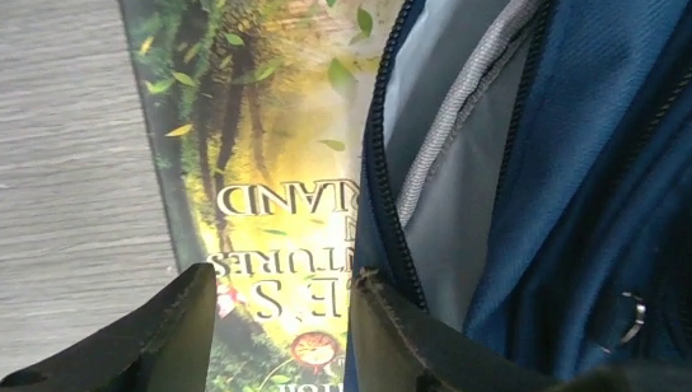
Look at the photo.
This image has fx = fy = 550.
Query: Seen from the camera, which is farther off, the spot at (311, 5) or the spot at (98, 318)?
Result: spot at (98, 318)
Query: Seen from the camera, which is farther off, the spot at (452, 335) or the spot at (321, 343)?
Result: spot at (321, 343)
Query: Seen from the camera, which is farther off, the spot at (331, 31) or the spot at (598, 158)?
Result: spot at (331, 31)
Query: Tell me how far it is between the spot at (598, 158) and the spot at (321, 343). Use m. A rough figure will do.
Result: 0.12
Query: The spot at (224, 293) is how far from the camera in m? A rough figure will do.
Result: 0.19
Query: distance the spot at (331, 31) and the spot at (98, 318)
Use m. A rough figure will do.
Result: 0.15
